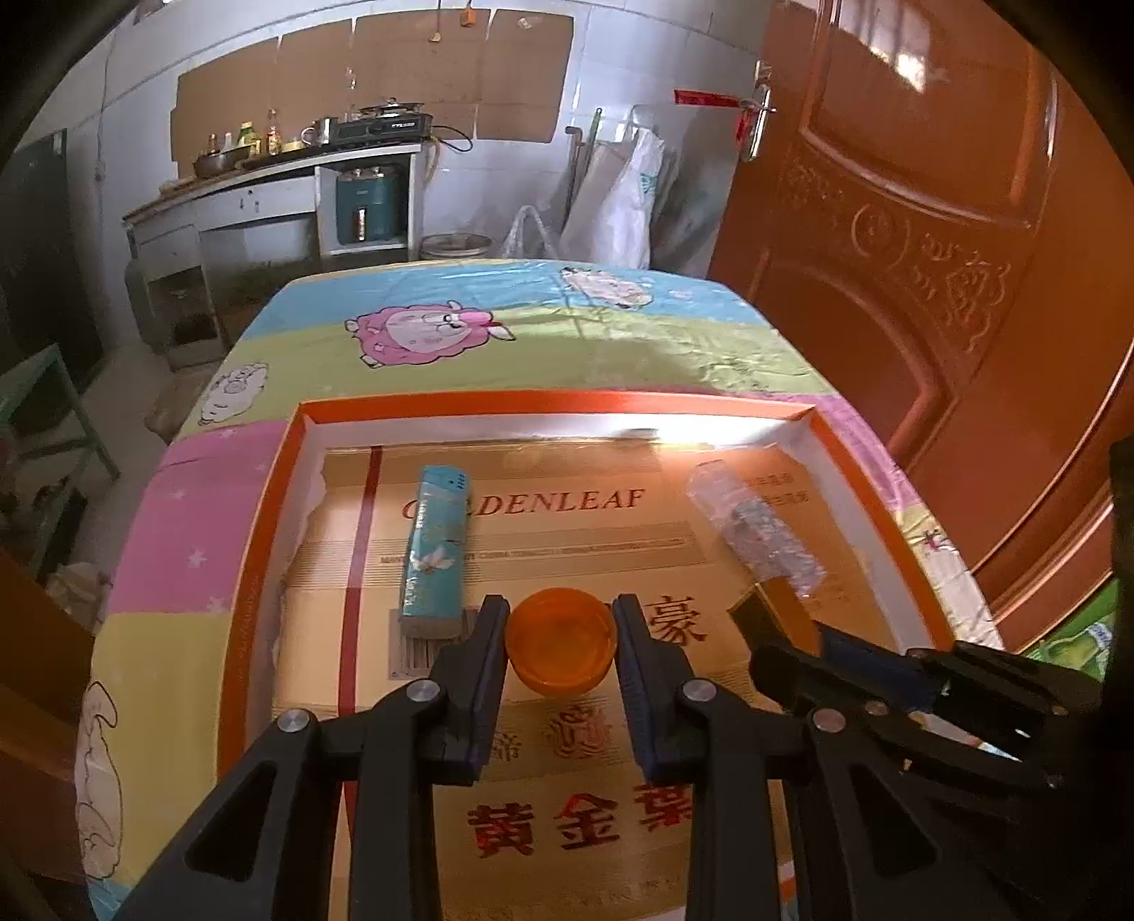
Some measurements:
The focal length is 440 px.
Width across the teal stick-shaped pack @ (434, 557), please. Tell me briefly.
=> The teal stick-shaped pack @ (434, 557) has a width of 2.1 centimeters.
Which is the far one, the teal stick-shaped pack @ (434, 557) or the small orange cup @ (560, 635)? Answer in a sentence.
=> Comparing the teal stick-shaped pack @ (434, 557) with the small orange cup @ (560, 635), the object at greater depth is the teal stick-shaped pack.
Based on this photo, what's the distance between the teal stick-shaped pack @ (434, 557) and the small orange cup @ (560, 635)? Answer in a sentence.
=> The segment joining the teal stick-shaped pack @ (434, 557) and the small orange cup @ (560, 635) has a length of 6.3 centimeters.
